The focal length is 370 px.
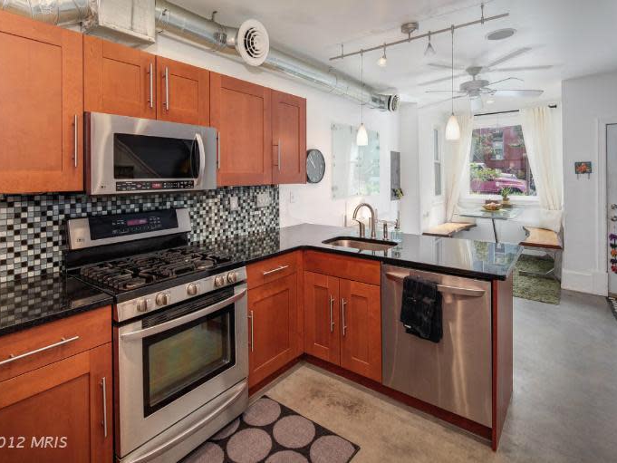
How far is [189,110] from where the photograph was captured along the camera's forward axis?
2.23 meters

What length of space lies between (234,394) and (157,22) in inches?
88.4

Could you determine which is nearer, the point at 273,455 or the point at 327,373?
the point at 273,455

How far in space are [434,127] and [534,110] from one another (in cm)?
147

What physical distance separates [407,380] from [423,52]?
9.57 feet

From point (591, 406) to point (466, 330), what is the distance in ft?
3.65

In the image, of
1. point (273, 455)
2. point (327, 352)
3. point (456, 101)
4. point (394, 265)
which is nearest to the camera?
point (273, 455)

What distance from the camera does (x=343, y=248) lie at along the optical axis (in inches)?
101

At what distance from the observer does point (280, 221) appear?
350 centimetres

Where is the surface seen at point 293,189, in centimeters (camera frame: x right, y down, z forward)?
(-16, -41, 364)

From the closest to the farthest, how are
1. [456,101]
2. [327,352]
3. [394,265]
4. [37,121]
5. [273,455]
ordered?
[37,121], [273,455], [394,265], [327,352], [456,101]

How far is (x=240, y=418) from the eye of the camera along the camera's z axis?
2216 mm

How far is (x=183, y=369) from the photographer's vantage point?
1863mm

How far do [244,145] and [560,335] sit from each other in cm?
320

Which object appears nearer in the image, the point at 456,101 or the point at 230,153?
the point at 230,153

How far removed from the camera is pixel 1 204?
68.7 inches

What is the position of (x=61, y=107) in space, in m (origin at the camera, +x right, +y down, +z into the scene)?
(-1.14, -0.57, 1.66)

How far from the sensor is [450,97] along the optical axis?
5.39 meters

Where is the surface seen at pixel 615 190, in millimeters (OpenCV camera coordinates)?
(3523, -468, 4432)

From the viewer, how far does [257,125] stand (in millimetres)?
2740

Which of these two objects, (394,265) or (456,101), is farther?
(456,101)

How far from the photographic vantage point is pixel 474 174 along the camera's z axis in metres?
6.97

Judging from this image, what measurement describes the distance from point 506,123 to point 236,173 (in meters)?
5.67
